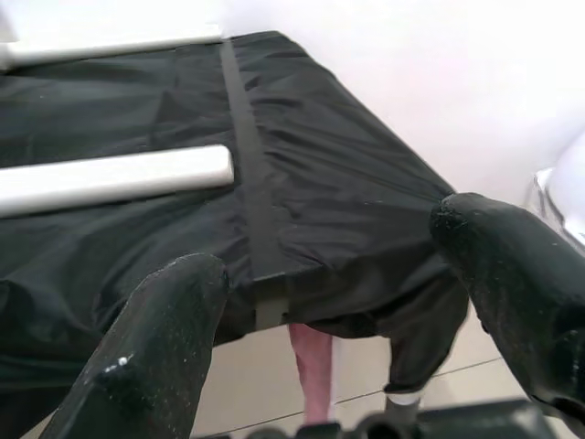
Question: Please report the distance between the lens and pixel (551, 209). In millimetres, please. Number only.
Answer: 879

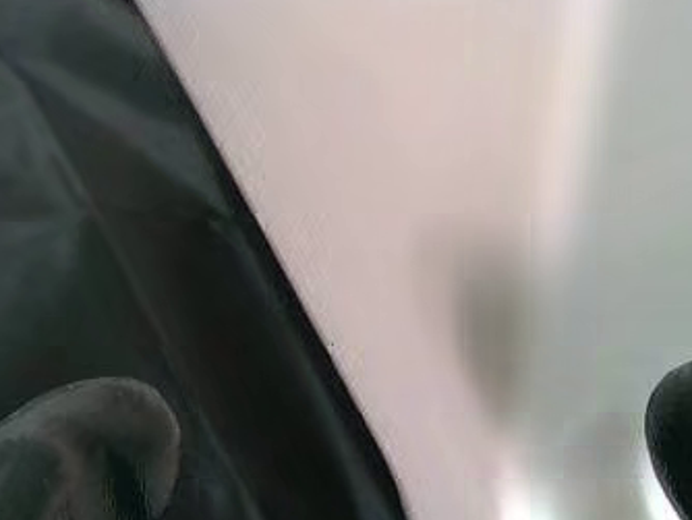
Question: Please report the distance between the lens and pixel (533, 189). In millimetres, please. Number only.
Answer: 106

